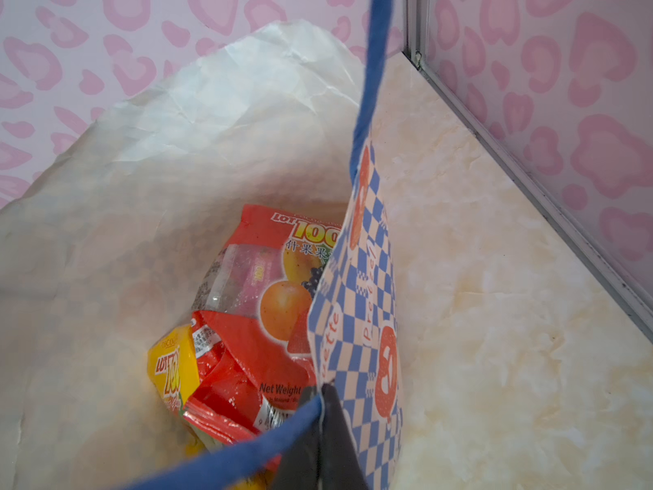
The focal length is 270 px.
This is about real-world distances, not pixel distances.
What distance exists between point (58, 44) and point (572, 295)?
71.6 centimetres

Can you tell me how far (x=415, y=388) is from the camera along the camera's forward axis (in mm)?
307

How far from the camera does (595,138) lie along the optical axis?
1.019ft

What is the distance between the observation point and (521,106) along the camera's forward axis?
1.264ft

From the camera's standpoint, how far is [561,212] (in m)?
0.388

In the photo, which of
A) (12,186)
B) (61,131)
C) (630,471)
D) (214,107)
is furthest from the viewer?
(12,186)

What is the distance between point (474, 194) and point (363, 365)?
0.323m

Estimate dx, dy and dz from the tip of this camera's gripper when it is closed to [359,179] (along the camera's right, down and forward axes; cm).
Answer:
(1.9, -7.8, 2.6)

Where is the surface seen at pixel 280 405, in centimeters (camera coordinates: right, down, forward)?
(-2.7, 8.6, 15.6)

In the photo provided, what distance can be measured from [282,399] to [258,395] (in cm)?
1.4

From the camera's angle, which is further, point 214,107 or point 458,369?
point 458,369

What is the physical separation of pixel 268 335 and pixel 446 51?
1.764ft

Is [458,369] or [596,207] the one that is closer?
[458,369]

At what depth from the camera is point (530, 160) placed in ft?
1.340

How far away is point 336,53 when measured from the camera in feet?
0.468

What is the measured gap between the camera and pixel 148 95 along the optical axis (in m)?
0.148

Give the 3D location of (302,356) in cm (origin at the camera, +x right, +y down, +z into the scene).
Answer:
(-1.5, 6.4, 16.8)

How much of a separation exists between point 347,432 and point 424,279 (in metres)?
0.302

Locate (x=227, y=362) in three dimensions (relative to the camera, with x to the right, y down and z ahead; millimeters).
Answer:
(-58, 64, 158)

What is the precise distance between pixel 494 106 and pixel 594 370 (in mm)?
349

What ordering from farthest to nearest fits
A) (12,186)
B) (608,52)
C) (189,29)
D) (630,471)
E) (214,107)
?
(12,186), (189,29), (608,52), (630,471), (214,107)

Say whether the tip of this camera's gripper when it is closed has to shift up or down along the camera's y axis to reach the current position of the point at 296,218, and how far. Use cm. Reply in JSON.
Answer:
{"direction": "up", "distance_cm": 7.0}

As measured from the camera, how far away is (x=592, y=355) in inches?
11.04

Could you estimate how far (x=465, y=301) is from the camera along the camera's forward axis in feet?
1.076

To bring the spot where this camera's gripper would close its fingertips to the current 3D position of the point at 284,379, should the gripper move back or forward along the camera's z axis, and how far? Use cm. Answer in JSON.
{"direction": "forward", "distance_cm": 6.7}

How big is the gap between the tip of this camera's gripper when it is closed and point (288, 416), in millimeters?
76

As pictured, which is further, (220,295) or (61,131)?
(61,131)
